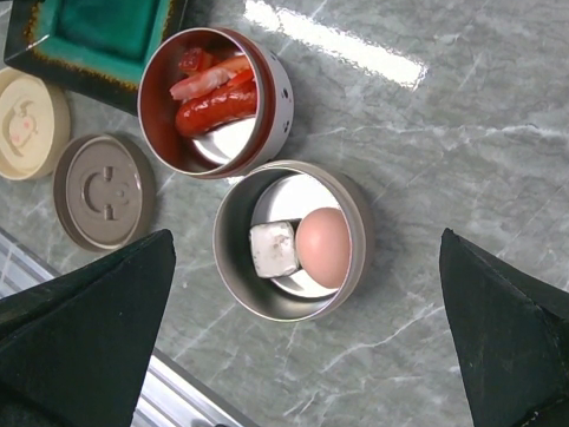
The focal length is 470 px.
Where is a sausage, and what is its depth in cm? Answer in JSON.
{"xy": [229, 104], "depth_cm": 35.8}
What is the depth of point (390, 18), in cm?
34.4
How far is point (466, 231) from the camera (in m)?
0.331
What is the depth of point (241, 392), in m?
0.407
